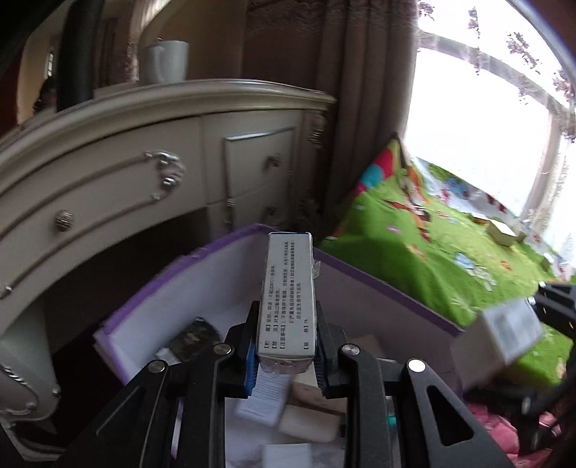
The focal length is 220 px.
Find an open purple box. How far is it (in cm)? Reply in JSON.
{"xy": [382, 288], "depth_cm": 22.6}
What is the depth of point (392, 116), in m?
0.437
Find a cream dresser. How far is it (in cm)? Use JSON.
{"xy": [144, 162], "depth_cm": 23.5}
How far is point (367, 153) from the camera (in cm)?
52.0
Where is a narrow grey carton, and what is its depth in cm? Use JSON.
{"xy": [287, 299], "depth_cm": 9.8}
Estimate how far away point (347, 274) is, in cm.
24.8
